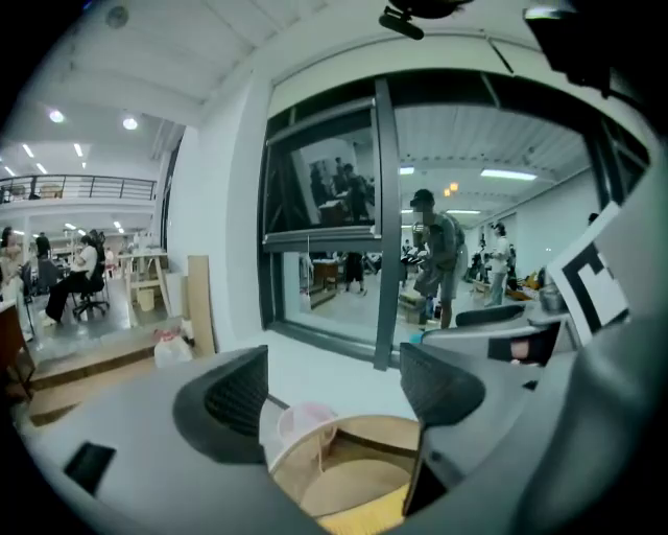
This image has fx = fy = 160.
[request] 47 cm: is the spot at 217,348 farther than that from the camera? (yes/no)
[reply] yes
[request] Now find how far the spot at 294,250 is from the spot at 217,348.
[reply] roughly 107.5 cm
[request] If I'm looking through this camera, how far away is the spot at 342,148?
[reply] roughly 85.4 cm
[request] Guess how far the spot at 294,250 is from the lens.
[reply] roughly 97.3 cm
